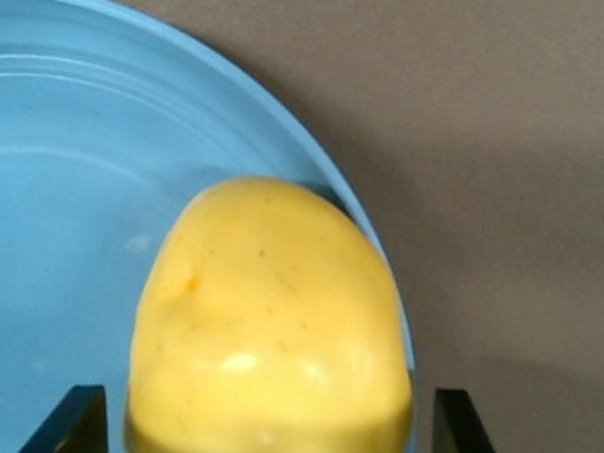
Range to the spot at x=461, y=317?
7.2 inches

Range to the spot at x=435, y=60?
6.7 inches

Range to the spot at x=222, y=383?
5.2 inches

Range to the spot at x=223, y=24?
6.7 inches

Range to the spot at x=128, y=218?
7.0 inches

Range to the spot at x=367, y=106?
6.8 inches

